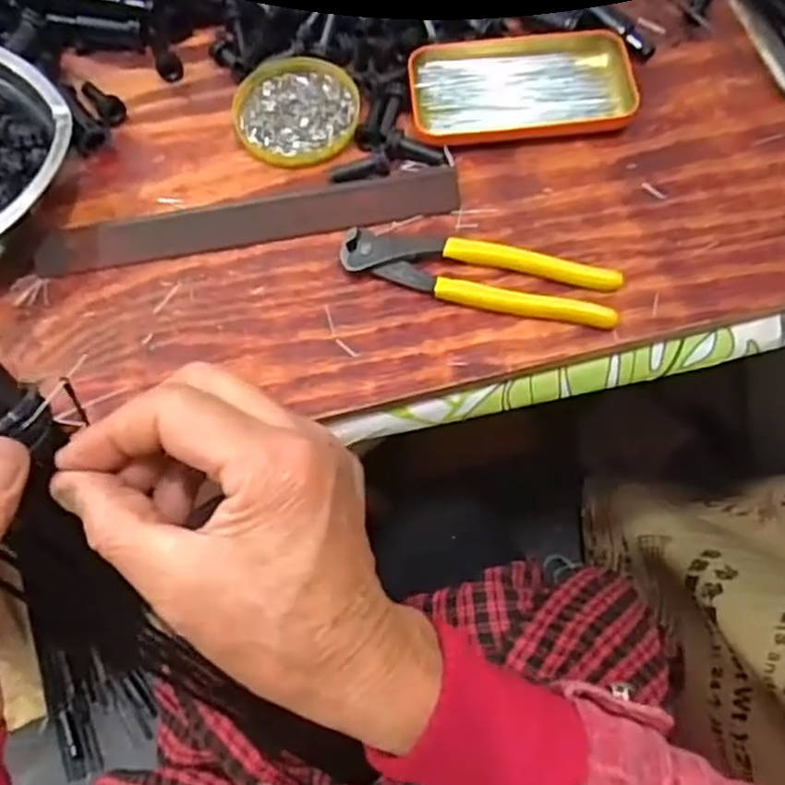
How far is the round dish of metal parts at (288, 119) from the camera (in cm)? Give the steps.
Edge pixels: (232, 112), (360, 112)
True size ~ 8.7 cm
Apparent size = 360 - 232 = 128 px
Focal length ~ 740 px
Depth = focal length * true size / apparent size = 740 * 8.7 / 128 = 50.3 cm
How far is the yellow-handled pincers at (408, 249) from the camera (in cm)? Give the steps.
Edge pixels: (343, 240), (618, 289)
True size ~ 16.5 cm
Apparent size = sqrt((618 - 343)**2 + (289 - 240)**2) = 279 px
Depth = focal length * true size / apparent size = 740 * 16.5 / 279 = 43.8 cm
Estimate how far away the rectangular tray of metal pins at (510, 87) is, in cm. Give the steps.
Edge pixels: (410, 98), (635, 77)
True size ~ 15.1 cm
Apparent size = sqrt((635 - 410)**2 + (98 - 77)**2) = 226 px
Depth = focal length * true size / apparent size = 740 * 15.1 / 226 = 49.4 cm
